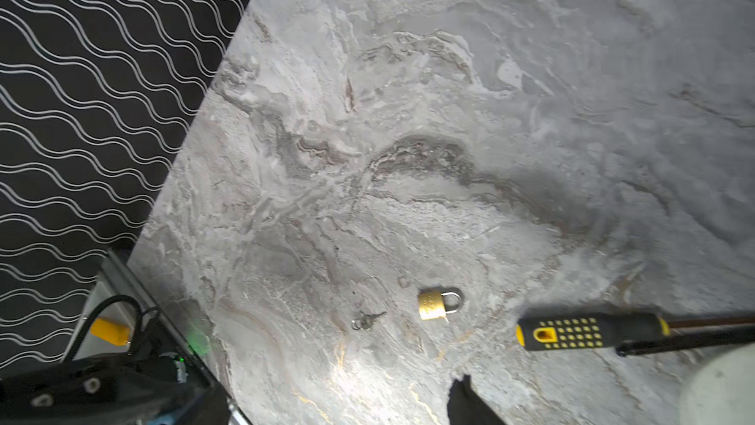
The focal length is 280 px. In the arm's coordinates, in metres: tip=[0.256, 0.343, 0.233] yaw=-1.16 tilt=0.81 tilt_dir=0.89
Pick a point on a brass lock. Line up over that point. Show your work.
Brass lock: at (433, 304)
Spot straight below the gripper: (429, 338)
Offset right in the image ≈ 0.007 m
Offset up in the image ≈ 0.032 m
Image right, in the arm's axes = (cos(yaw), sin(yaw)) = (cos(-1.16), sin(-1.16)) = (0.399, -0.917)
Image up, in the arm's axes = (-sin(yaw), cos(yaw)) = (0.917, 0.399)
Move = offset right × image right + offset up × image up = 0.007 × (0.399, -0.917) + 0.032 × (0.917, 0.399) = (0.032, 0.006) m
Target = tip + move = (0.256, 0.343) + (0.032, 0.006) = (0.288, 0.349) m
Distance to move = √(0.032² + 0.006²) = 0.033 m
Lined up before moving (within 0.02 m)? 0.033 ≥ 0.02, so no
